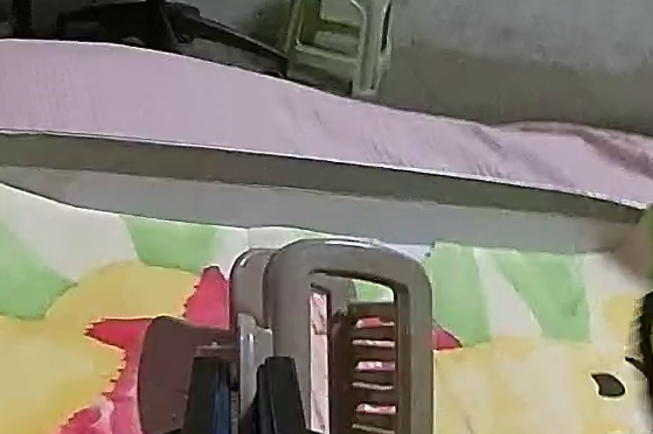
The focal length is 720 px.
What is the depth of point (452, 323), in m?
0.274
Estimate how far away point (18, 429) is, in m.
0.190
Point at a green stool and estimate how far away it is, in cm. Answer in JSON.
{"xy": [338, 37], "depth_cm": 183.5}
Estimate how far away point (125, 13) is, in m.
1.757
